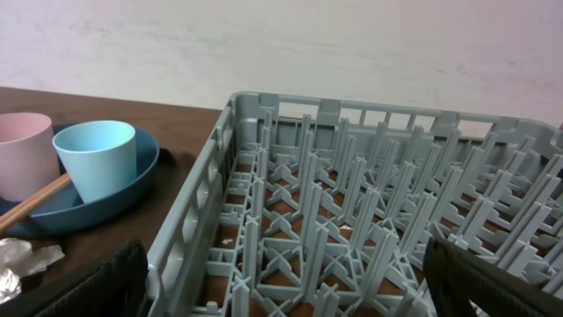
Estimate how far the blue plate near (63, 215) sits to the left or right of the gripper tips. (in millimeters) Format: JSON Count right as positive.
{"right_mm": -200}

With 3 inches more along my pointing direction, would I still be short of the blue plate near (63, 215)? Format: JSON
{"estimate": true}

